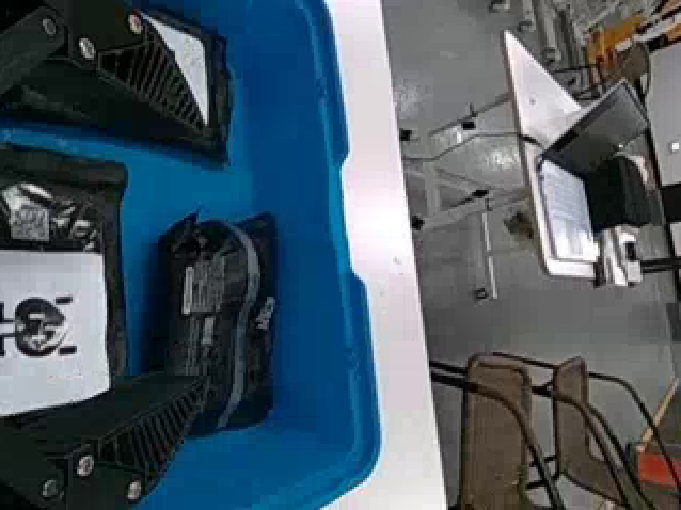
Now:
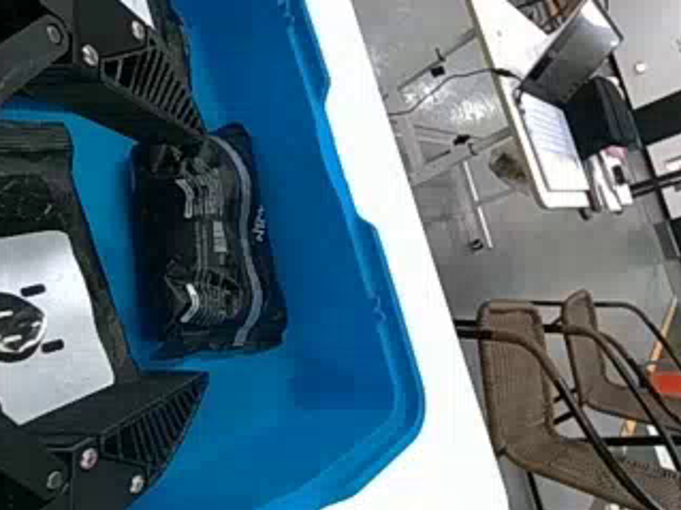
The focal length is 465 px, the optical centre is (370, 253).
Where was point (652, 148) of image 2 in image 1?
[675, 226]
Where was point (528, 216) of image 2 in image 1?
[538, 274]
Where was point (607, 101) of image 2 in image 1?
[627, 180]
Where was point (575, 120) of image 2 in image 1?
[593, 193]
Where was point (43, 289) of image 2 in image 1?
[72, 300]
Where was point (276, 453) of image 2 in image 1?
[238, 471]
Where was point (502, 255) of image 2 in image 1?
[506, 308]
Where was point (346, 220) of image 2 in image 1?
[340, 274]
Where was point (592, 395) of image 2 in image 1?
[571, 467]
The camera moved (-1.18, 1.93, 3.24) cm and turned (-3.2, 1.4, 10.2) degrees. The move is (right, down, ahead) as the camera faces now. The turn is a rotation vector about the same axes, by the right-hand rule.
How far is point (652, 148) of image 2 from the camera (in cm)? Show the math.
Same point in image 1: (675, 226)
Lens distortion: small
Without the rotation = (675, 226) rotated by (3.2, -1.4, -10.2) degrees = (650, 148)
Parallax in x = 650 - 652 = -2 px, too small to triangulate
Estimated depth ~ 886.6 cm
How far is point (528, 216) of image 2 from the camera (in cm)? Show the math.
Same point in image 1: (538, 274)
Lens distortion: small
Without the rotation = (538, 274) rotated by (3.2, -1.4, -10.2) degrees = (524, 219)
Parallax in x = 524 - 528 = -4 px, too small to triangulate
Estimated depth ~ 306.1 cm
